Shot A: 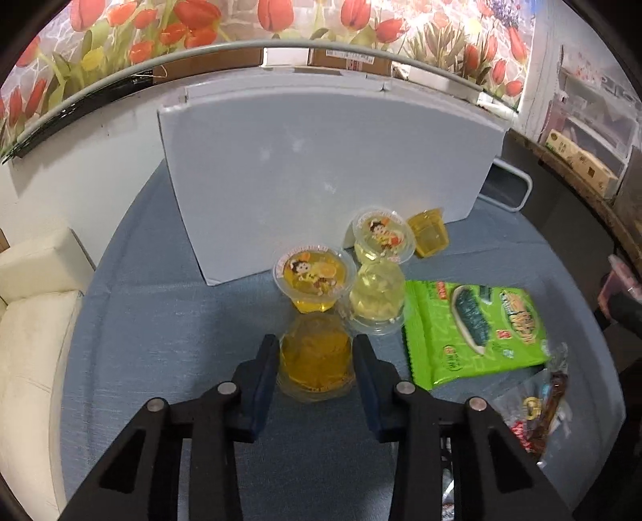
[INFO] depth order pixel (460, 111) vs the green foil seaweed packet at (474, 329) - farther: Pixel (460, 111).
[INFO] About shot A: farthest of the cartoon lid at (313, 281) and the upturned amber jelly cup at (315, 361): The cartoon lid.
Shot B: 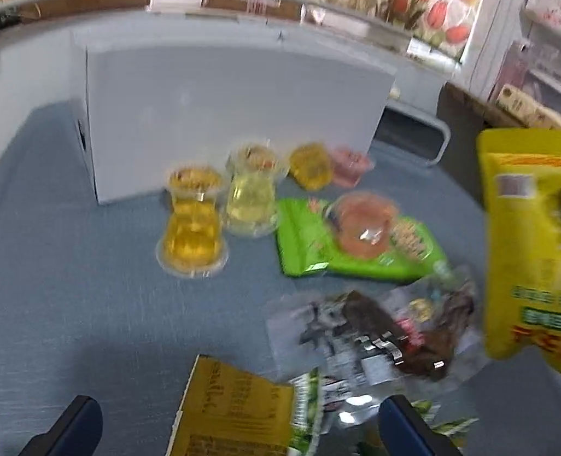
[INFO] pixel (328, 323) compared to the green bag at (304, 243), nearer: Pixel (328, 323).
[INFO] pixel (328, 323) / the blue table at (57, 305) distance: 0.151m.
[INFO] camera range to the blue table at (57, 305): 0.152m.
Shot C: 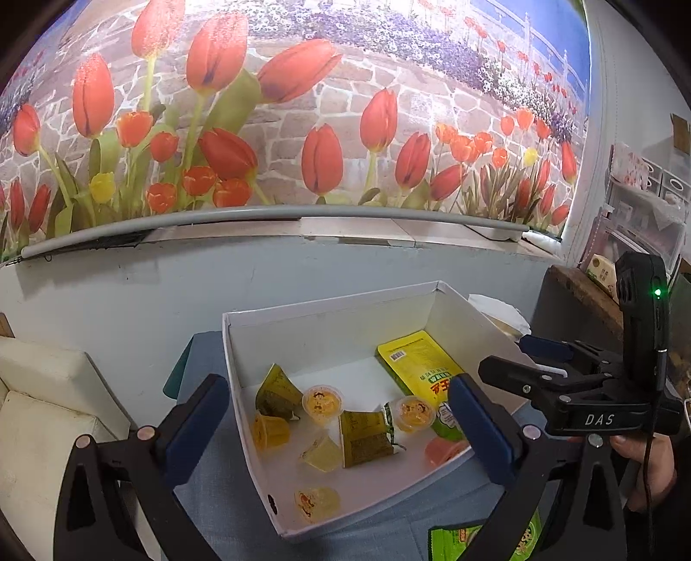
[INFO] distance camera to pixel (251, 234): 0.391m.
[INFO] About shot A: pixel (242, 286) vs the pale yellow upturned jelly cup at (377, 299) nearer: The pale yellow upturned jelly cup at (377, 299).
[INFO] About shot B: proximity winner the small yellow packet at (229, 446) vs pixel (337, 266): The small yellow packet at (229, 446).
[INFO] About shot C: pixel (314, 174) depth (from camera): 0.341m.
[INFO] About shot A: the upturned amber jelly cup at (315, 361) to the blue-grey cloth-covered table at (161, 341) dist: 0.099m.
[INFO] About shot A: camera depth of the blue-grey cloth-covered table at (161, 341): 0.129m.
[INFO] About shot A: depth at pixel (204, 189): 0.109m.
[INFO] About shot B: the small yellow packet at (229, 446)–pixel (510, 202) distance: 0.172m.
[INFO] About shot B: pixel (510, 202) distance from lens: 0.141m.
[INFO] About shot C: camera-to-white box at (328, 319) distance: 0.301m.
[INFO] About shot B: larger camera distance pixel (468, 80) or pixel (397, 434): Pixel (468, 80).
